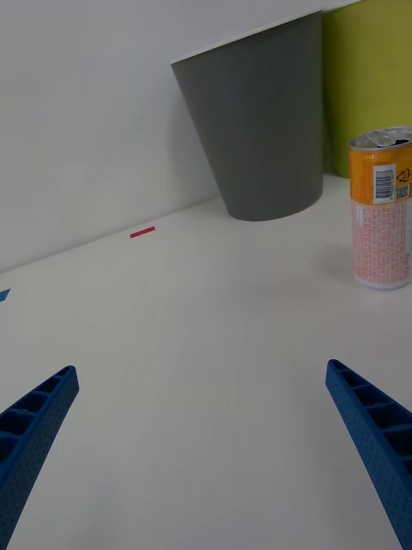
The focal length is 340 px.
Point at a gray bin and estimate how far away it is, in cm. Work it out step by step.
Pixel: (257, 117)
Endpoints: (245, 38), (305, 207)
Apparent span = √((305 - 245)² + (207 - 38)²) = 179 px
True span ≈ 22.8 cm
Depth = focal length × true span / apparent span = 340 × 22.8 / 179 = 43.3 cm
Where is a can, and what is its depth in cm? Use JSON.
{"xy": [381, 170], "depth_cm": 25.0}
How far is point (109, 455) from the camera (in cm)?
24.2
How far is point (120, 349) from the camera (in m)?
0.34
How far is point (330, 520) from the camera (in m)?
0.17
